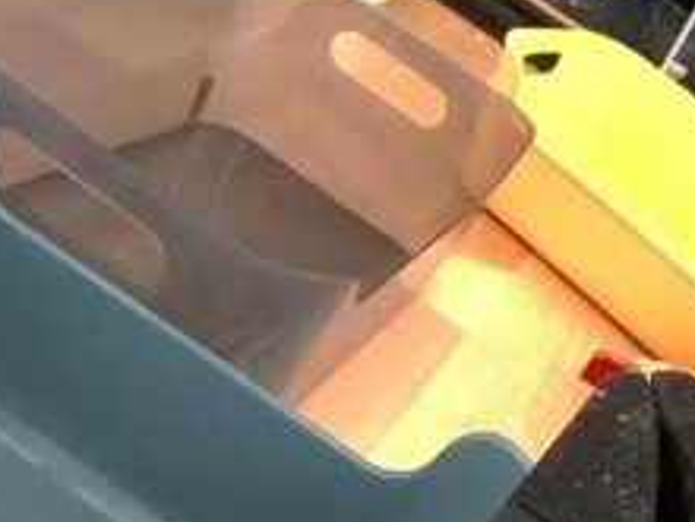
Prompt: Report the depth value at point (614, 368). Measure in centimeters.
Response: 43.1

Prompt: Report the depth value at point (1, 453). Measure in centimeters.
Response: 28.8

Prompt: Report the depth value at point (396, 517). Measure in centimeters.
Response: 26.5

Prompt: Report the depth value at point (428, 406). Measure in centimeters.
Response: 37.8

Prompt: Report the depth value at point (497, 166). Measure in centimeters.
Response: 40.9

Prompt: Report the depth value at point (693, 425). Measure in centimeters.
Response: 8.6

Prompt: is point (194, 422) closer than 40 centimetres to the camera
Response: Yes.

Prompt: How far would I have to move to get from point (497, 166) to point (428, 406) in a straight line? Measure in centimeters.
Response: 10.1

